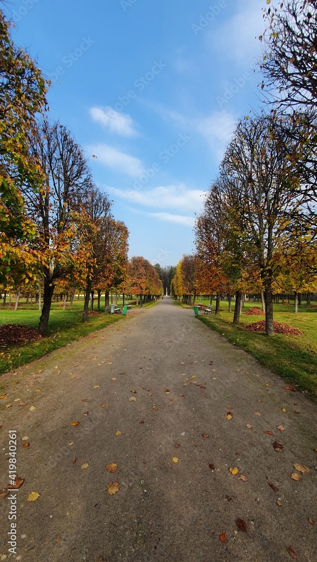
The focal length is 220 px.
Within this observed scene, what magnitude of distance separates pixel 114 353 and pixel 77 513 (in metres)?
5.56

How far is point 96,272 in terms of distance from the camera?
53.7ft

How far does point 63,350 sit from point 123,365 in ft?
9.12

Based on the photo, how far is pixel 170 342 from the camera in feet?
31.5

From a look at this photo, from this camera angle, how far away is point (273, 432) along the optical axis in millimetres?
3645

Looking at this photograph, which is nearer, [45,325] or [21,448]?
[21,448]

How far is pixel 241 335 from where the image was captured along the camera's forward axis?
10320 millimetres

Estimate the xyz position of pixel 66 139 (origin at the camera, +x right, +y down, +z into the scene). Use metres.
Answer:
(-4.62, -7.12, 11.02)

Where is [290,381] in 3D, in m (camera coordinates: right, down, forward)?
(3.33, 2.54, 5.51)

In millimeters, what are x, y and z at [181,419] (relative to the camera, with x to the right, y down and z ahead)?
(419, 2520, 3980)

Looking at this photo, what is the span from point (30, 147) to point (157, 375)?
1103 centimetres

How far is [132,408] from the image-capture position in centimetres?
431

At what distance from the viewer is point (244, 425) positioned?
151 inches

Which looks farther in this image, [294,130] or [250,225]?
[250,225]

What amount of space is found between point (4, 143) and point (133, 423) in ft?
24.6

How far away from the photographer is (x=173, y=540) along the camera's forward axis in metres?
2.07

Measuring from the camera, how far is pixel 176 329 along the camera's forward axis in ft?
42.2

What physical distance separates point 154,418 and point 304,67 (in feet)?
26.7

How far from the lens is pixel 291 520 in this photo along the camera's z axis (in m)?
2.26

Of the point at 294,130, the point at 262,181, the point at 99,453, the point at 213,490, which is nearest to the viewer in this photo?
the point at 213,490

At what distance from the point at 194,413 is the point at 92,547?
2.51 m

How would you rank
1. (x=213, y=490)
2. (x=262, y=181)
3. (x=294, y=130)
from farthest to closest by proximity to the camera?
(x=262, y=181)
(x=294, y=130)
(x=213, y=490)

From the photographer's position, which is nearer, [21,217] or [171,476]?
[171,476]
